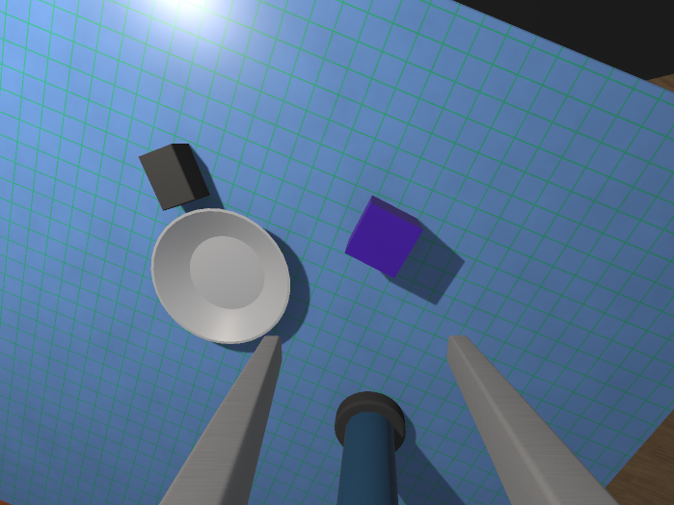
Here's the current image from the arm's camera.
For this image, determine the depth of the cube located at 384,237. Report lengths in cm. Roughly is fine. 34
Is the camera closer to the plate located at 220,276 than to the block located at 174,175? no
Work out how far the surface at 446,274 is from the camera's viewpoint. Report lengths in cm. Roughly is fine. 41
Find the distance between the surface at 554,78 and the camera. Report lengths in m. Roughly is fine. 0.34
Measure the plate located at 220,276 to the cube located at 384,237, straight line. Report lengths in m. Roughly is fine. 0.21
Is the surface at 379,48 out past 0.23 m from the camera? yes
